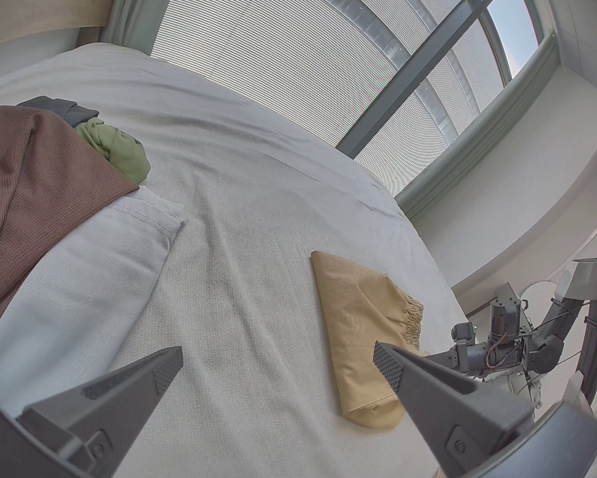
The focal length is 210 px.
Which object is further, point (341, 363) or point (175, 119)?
point (175, 119)

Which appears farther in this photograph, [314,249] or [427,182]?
[427,182]

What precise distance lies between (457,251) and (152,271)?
2160 millimetres

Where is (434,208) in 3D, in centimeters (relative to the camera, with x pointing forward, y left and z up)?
(180.3, -131.3, 29.9)

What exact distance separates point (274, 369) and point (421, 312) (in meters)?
0.31

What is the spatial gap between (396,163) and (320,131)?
0.68 m

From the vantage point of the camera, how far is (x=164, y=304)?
166mm

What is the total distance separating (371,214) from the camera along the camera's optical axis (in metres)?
0.76

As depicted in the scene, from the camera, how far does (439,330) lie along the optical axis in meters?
0.52

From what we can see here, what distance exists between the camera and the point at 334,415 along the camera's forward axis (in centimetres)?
19.6

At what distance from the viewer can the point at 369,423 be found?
206 millimetres

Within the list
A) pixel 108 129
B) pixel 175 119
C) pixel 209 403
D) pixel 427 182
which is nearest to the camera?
pixel 209 403

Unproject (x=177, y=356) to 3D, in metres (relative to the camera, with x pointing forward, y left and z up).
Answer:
(0.082, 0.059, -0.059)

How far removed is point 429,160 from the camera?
61.90 inches

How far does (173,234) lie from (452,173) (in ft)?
6.95

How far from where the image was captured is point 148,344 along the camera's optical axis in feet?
0.45

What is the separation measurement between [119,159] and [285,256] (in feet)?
0.87

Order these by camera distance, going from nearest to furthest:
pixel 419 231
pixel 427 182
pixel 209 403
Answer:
pixel 209 403
pixel 427 182
pixel 419 231

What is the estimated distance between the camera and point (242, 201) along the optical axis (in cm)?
33.4

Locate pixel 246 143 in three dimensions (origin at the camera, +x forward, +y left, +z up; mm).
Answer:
(483, 126, 242)

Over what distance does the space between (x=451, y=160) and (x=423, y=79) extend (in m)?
0.73

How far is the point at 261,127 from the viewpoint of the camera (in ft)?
2.14

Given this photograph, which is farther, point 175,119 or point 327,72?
point 327,72
